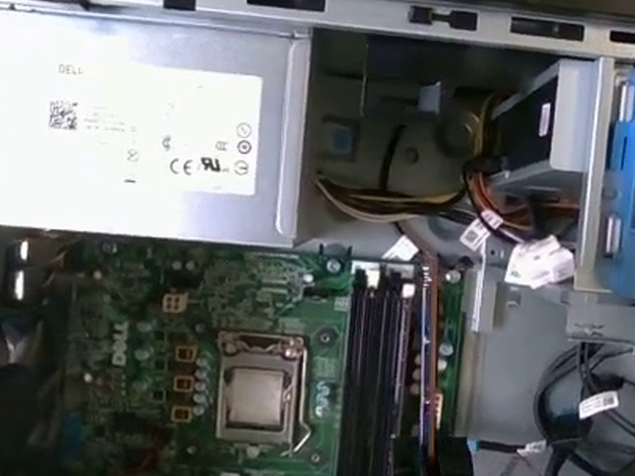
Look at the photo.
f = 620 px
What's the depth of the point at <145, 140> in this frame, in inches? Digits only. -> 9.2
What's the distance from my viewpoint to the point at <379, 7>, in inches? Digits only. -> 8.6
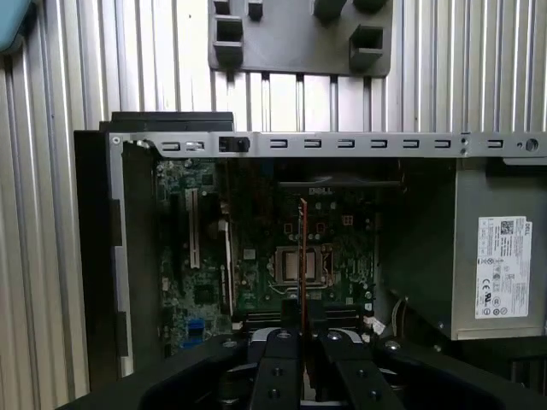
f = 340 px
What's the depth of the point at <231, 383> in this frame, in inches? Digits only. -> 4.1
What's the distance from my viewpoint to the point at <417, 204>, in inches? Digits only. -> 12.0
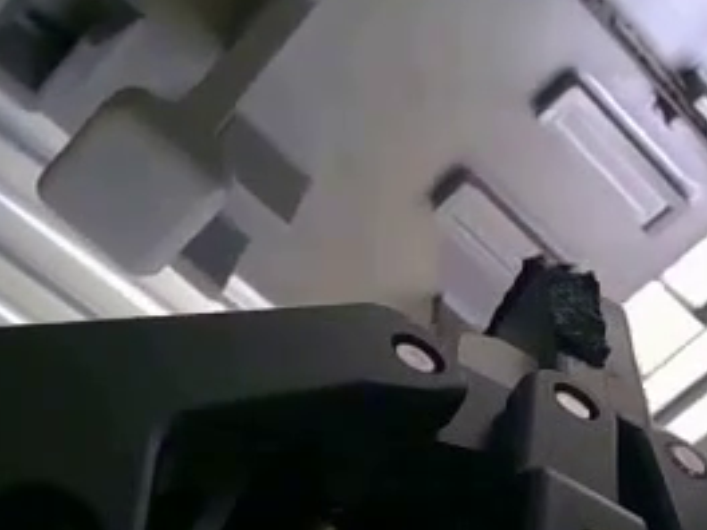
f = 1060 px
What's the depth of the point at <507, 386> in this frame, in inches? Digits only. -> 4.8
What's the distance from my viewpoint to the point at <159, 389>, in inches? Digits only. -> 3.5
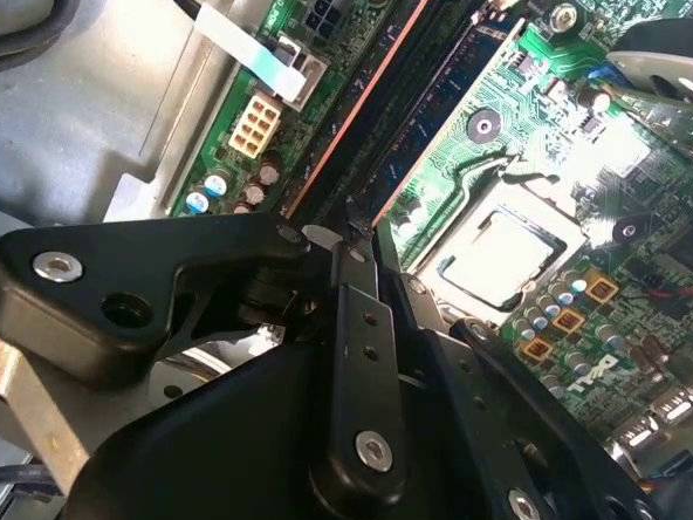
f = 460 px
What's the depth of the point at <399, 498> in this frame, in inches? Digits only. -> 2.4
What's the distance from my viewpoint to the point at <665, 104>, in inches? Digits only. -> 4.7
